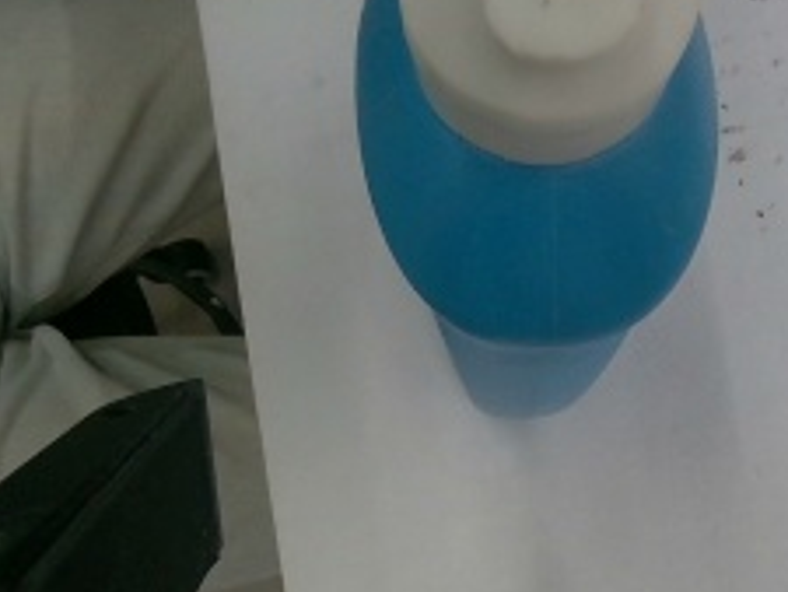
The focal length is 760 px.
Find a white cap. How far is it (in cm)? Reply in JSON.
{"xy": [555, 26], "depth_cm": 7.1}
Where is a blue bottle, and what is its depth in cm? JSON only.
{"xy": [537, 211], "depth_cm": 9.6}
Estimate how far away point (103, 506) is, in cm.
7.0
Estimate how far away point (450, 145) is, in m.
0.093
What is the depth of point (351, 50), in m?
0.281
